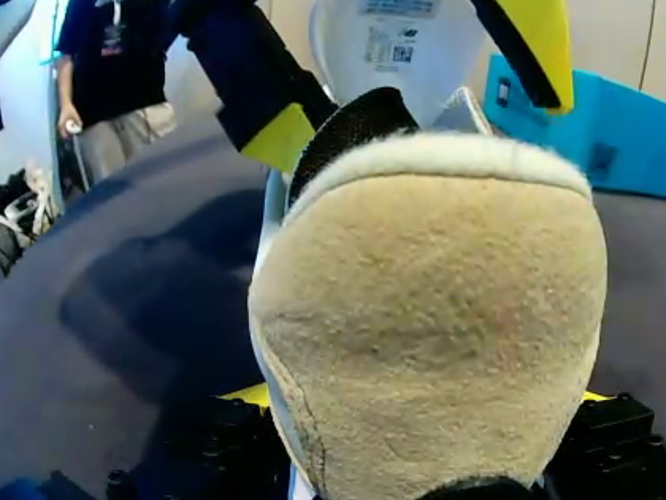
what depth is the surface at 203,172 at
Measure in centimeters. Approximately 37.9 centimeters
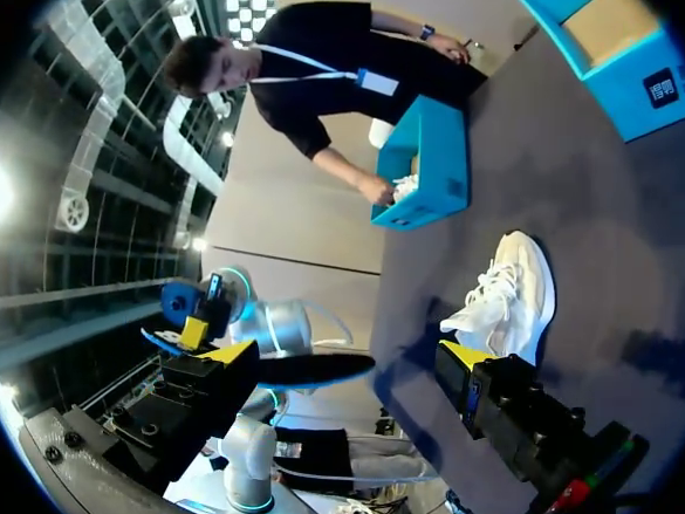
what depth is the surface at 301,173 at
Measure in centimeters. Approximately 192.7 centimeters
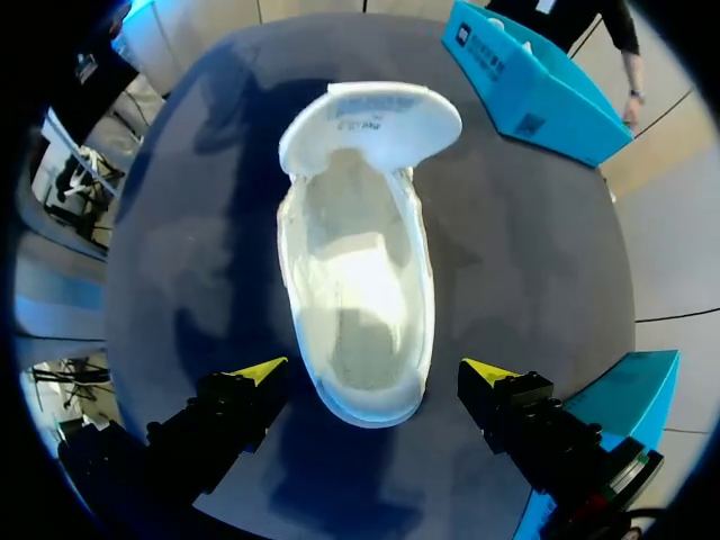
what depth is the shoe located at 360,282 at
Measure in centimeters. Approximately 20.7 centimeters
